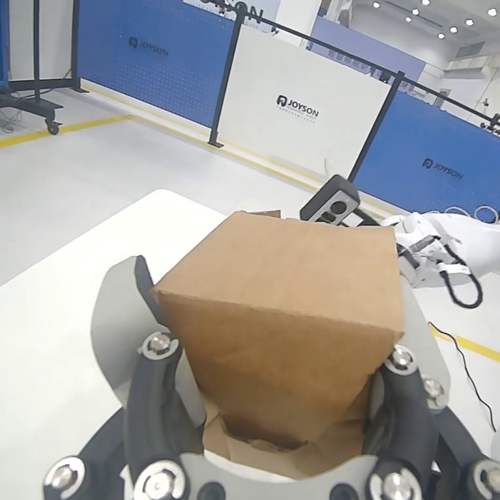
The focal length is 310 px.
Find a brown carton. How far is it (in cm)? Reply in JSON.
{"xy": [285, 317], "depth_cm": 9.0}
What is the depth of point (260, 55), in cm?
268.1
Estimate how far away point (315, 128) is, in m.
2.92
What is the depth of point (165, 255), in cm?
59.5
